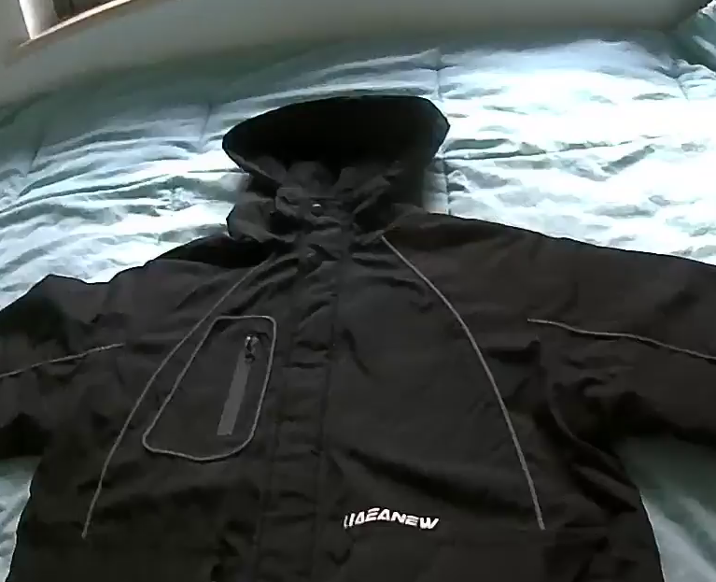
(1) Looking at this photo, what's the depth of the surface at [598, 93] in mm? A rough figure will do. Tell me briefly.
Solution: About 777 millimetres from the camera.
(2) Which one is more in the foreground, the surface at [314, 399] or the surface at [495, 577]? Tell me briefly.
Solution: Looks like the surface at [495, 577].
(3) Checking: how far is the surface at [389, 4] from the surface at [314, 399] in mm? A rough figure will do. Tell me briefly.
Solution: Just about 740 millimetres.
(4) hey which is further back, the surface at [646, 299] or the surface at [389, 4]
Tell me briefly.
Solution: Farther: the surface at [389, 4]
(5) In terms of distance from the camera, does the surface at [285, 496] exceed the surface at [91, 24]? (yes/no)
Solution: No.
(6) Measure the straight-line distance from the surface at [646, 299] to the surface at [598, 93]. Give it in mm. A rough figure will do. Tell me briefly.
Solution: 437 millimetres or so.
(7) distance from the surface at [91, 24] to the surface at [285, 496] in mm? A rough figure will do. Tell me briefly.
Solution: ~1006 millimetres
